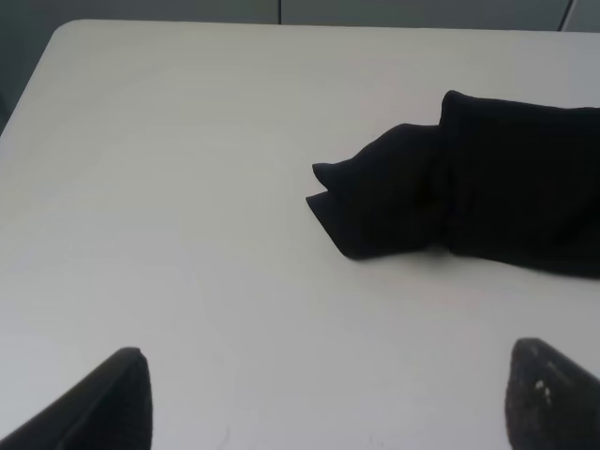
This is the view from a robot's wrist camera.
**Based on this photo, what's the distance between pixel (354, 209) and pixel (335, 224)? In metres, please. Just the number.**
0.022

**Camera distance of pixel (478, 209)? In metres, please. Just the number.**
0.483

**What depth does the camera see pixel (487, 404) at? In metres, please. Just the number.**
0.395

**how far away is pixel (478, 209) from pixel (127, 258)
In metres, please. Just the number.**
0.294

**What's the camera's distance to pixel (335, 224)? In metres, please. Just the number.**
0.463

